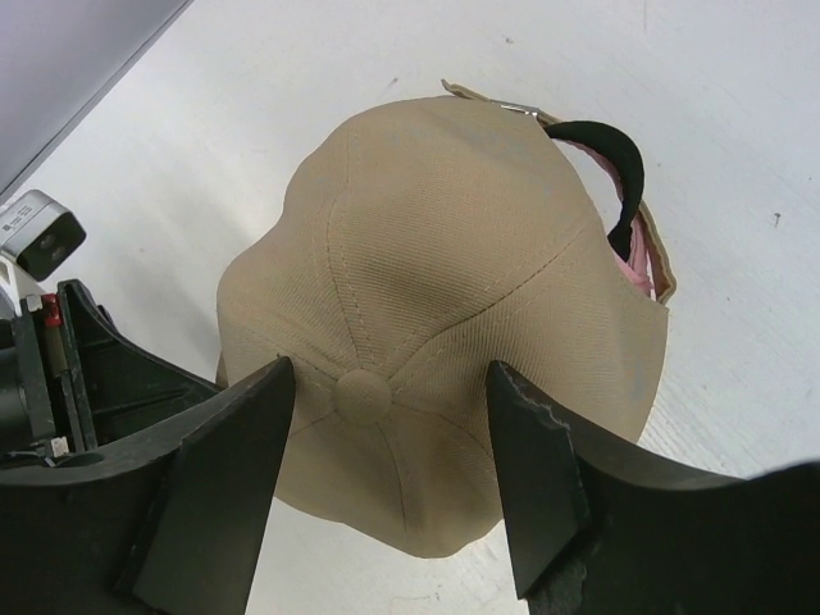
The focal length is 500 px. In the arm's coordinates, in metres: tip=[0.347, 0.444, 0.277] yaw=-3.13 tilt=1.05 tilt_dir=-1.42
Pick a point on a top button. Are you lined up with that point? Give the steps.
Top button: at (364, 397)
Where the gripper would land, going straight down: (389, 370)
Offset right in the picture: about -0.005 m
Offset up in the picture: about -0.008 m
Picture right, in the arm's axes = (cos(yaw), sin(yaw)) = (cos(-3.13), sin(-3.13)) = (-1.000, -0.012)
Picture up, in the arm's axes = (-sin(yaw), cos(yaw)) = (0.012, -1.000)
Move = offset right * picture right + offset up * picture up = -0.005 * (-1.000, -0.012) + (-0.008) * (0.012, -1.000) = (0.005, 0.008) m
Target = tip + move = (0.347, 0.444) + (0.005, 0.008) = (0.352, 0.452) m
Distance to move = sqrt(0.005^2 + 0.008^2) = 0.009 m
Lined up (within 0.02 m)? 0.009 < 0.02, so yes
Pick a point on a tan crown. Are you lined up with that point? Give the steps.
Tan crown: at (436, 256)
Where the gripper would land, going straight down: (389, 370)
Offset right in the picture: about 0.017 m
Offset up in the picture: about 0.030 m
Picture right, in the arm's axes = (cos(yaw), sin(yaw)) = (cos(-3.13), sin(-3.13)) = (-1.000, -0.012)
Picture up, in the arm's axes = (-sin(yaw), cos(yaw)) = (0.012, -1.000)
Move = offset right * picture right + offset up * picture up = 0.017 * (-1.000, -0.012) + 0.030 * (0.012, -1.000) = (-0.017, -0.030) m
Target = tip + move = (0.347, 0.444) + (-0.017, -0.030) = (0.330, 0.414) m
Distance to move = sqrt((-0.017)^2 + (-0.030)^2) = 0.034 m
Lined up (within 0.02 m)? 0.034 >= 0.02, so no
